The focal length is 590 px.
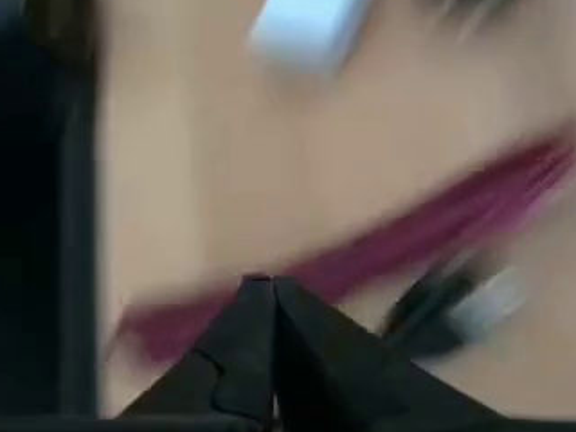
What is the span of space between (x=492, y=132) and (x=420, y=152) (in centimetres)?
2.4

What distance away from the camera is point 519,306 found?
195 mm

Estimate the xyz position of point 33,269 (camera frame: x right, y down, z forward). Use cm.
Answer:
(-11.8, 2.5, 25.8)

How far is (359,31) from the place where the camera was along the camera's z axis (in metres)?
0.226

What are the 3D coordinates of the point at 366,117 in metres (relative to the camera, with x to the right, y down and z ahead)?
(0.028, -0.036, 0.220)

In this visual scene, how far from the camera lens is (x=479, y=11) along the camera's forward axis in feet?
0.707

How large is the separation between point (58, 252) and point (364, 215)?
0.137m

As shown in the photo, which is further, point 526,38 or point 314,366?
point 526,38

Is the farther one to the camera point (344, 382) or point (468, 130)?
point (468, 130)

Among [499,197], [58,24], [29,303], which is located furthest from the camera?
[29,303]

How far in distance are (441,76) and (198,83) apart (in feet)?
0.314

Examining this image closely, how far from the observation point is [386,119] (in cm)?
21.8

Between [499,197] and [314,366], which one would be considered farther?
[499,197]

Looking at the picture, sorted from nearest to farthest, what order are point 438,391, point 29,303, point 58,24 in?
point 438,391, point 58,24, point 29,303

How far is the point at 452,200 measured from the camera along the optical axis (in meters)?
0.203

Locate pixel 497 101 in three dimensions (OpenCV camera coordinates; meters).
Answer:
(0.070, -0.039, 0.208)

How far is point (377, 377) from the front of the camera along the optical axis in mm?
68

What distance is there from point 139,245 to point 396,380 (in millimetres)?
183

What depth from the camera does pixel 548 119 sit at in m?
0.203

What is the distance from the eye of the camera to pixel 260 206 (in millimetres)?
225

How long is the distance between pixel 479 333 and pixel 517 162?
57 millimetres

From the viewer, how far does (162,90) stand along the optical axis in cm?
24.6

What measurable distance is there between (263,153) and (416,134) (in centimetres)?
5.7
